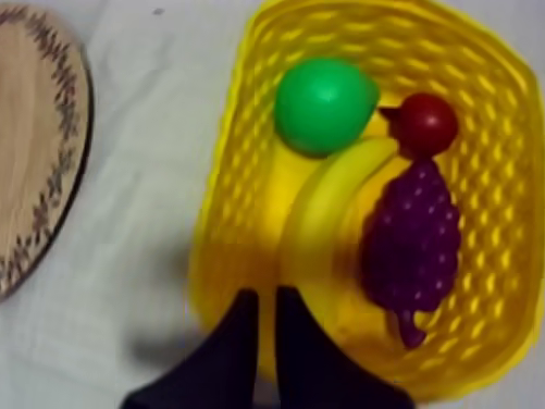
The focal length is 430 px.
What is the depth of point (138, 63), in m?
0.318
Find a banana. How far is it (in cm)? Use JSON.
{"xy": [326, 212], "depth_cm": 27.1}
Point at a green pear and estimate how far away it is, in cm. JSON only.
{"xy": [322, 107], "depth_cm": 23.6}
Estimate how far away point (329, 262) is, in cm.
26.7
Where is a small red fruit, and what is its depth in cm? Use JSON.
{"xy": [424, 123], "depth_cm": 26.2}
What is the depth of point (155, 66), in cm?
31.8
